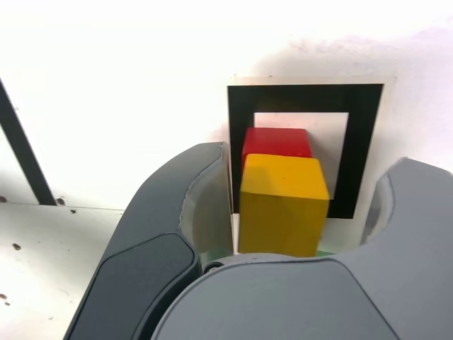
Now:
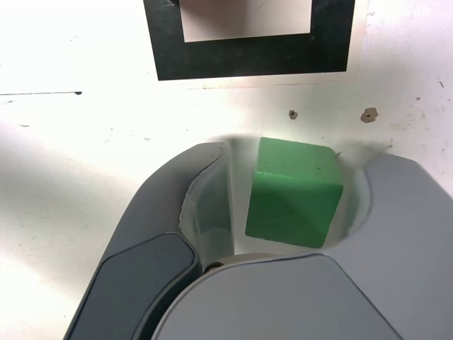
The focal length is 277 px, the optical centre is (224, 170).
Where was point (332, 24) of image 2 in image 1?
[345, 197]
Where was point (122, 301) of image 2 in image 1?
on the gripper
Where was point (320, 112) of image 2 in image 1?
[334, 237]
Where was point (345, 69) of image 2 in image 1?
[351, 218]
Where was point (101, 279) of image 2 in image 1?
on the gripper
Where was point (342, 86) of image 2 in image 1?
[349, 226]
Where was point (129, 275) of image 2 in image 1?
on the gripper
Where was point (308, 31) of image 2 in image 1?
[331, 199]
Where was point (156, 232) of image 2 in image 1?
on the gripper
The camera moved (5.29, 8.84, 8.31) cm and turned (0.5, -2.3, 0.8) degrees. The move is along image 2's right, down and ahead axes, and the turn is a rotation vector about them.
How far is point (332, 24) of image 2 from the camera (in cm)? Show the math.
Same point in image 1: (345, 197)
Lens distortion: small
With the camera's turn undone = (345, 197) rotated by (-0.5, 2.3, -0.8) degrees = (359, 198)
Disparity in y = 198 - 24 = 174 px
Pixels from centre = 198 - 170 = 28 px
Depth = (focal length * move down - pixels from centre * move ahead) / disparity = (277 * 8.84 - 28 * 8.31) / 174 = (2448.68 - 232.68) / 174 = 2216 / 174 = 12.7 cm
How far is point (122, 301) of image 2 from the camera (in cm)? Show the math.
Same point in image 1: it moves with the camera, so can't triangulate
Estimated depth: about 6.2 cm
